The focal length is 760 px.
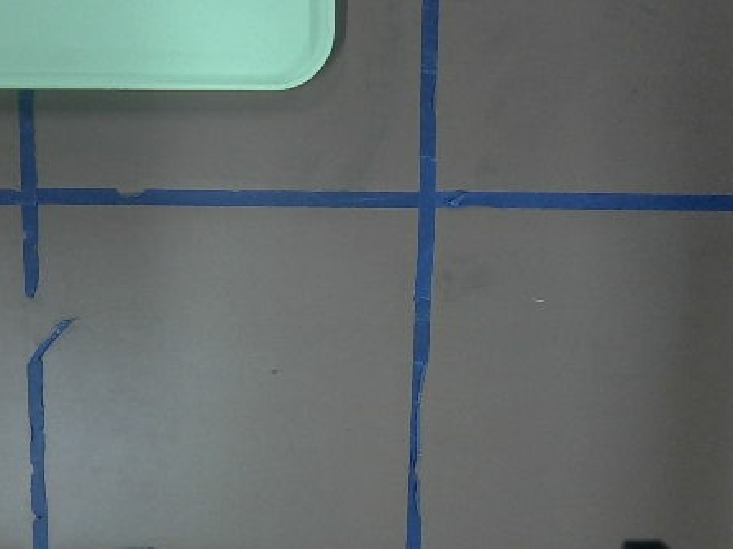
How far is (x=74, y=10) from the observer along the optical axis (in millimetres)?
442

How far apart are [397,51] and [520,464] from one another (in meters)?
0.272

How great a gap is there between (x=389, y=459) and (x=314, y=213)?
16.6cm

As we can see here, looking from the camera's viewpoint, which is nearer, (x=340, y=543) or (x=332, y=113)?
(x=332, y=113)

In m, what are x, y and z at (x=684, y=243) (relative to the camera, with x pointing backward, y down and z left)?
(-0.482, -0.019, -0.196)

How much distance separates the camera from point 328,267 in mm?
473

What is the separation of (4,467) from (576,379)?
0.374 m

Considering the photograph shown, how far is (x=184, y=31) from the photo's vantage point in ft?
1.467

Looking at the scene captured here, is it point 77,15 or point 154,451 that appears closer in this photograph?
point 77,15

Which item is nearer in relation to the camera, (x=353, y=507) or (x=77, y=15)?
(x=77, y=15)

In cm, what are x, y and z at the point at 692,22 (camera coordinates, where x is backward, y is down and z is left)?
(-46.3, -14.9, -19.3)

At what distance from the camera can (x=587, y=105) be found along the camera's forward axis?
467mm

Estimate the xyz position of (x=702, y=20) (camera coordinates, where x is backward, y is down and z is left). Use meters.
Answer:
(-0.463, -0.150, -0.198)

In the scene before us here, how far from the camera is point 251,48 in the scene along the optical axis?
0.451 m

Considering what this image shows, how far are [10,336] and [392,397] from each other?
245 mm

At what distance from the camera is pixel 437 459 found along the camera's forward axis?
49.4cm

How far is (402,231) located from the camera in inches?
18.60

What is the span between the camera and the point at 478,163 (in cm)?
46.9

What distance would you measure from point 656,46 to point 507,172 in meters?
0.114

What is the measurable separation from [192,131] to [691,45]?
30.2 centimetres

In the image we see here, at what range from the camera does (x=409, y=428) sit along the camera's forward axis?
0.490 meters
